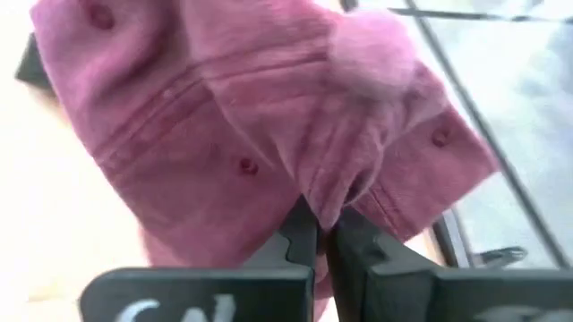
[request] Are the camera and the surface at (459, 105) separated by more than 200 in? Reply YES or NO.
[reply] NO
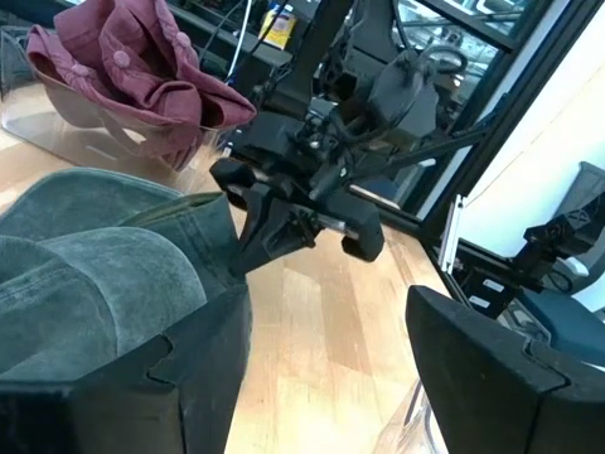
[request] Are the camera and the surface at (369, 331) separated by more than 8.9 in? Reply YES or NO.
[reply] YES
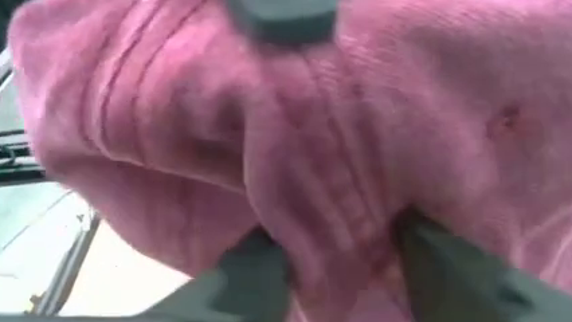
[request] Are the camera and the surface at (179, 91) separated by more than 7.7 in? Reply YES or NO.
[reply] NO
